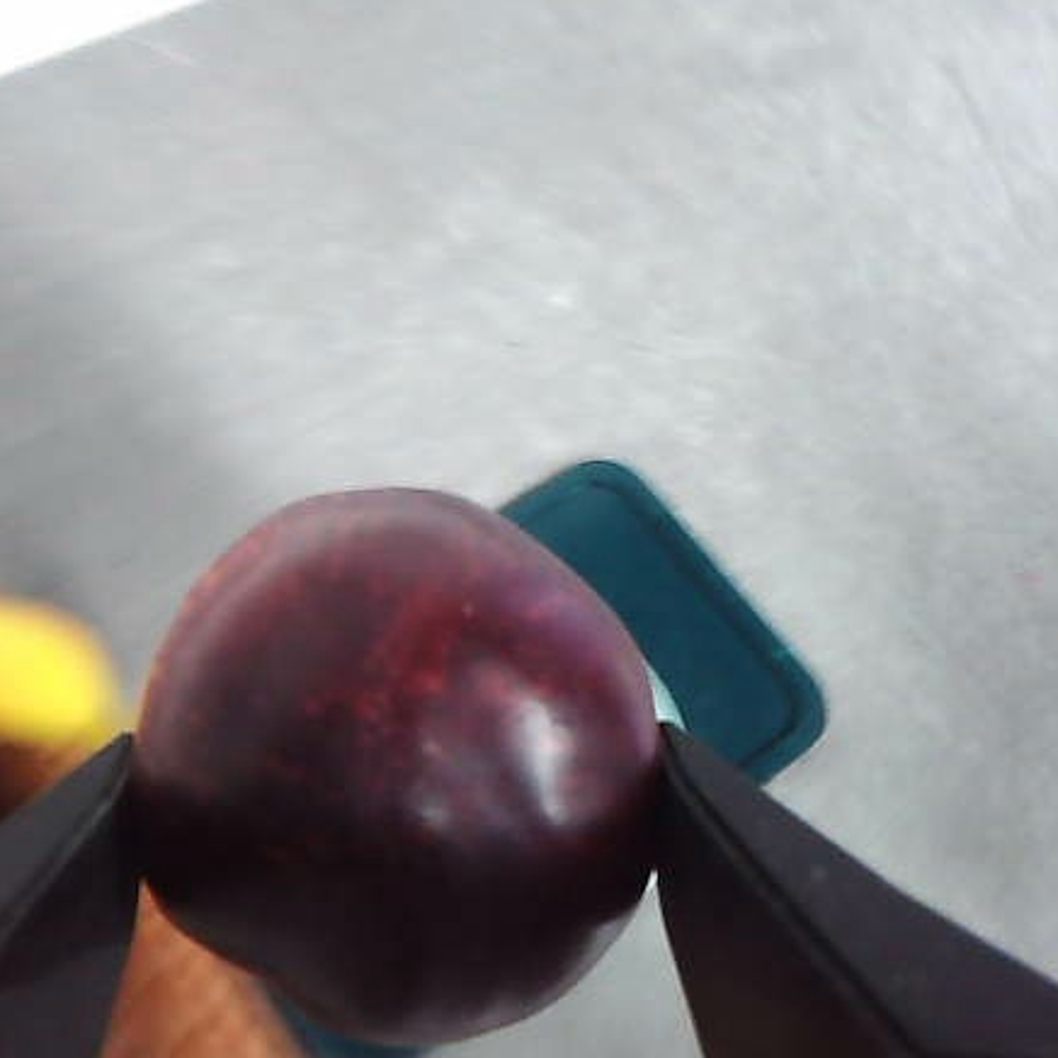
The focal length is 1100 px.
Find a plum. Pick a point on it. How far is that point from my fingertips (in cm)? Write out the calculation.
Where the fingertips would meet: pixel (410, 761), depth: about 12.3 cm
Plum: pixel (396, 768), depth: about 9.8 cm
Ahead = object depth - fingertip depth = 9.8 - 12.3 = -2.5 cm
Right of the fingertips: about -0.1 cm
Down from the fingertips: about -0.6 cm
Distance = sqrt(ahead^2 + right^2 + down^2) = sqrt((-2.5)^2 + (-0.1)^2 + (-0.6)^2) = 2.6 cm
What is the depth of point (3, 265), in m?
0.553
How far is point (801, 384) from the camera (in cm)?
57.5
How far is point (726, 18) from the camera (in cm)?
69.4
